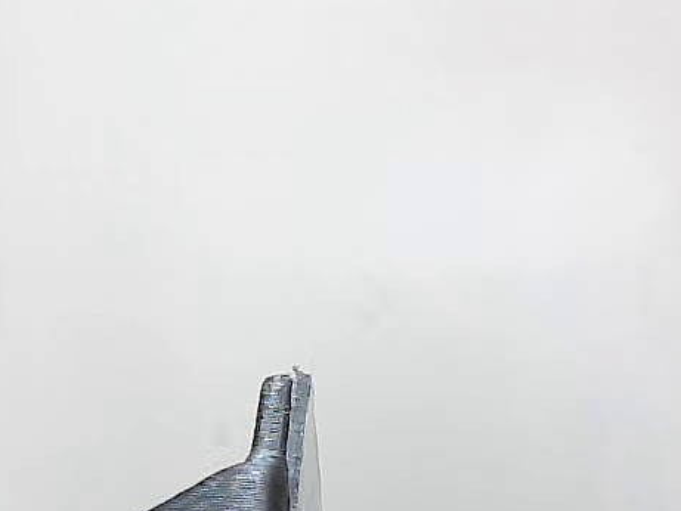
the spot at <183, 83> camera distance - 27.8 cm
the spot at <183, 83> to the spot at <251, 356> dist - 8.1 cm
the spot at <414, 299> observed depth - 25.3 cm
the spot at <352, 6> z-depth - 28.5 cm
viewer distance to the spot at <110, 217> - 26.4 cm
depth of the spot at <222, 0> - 28.8 cm
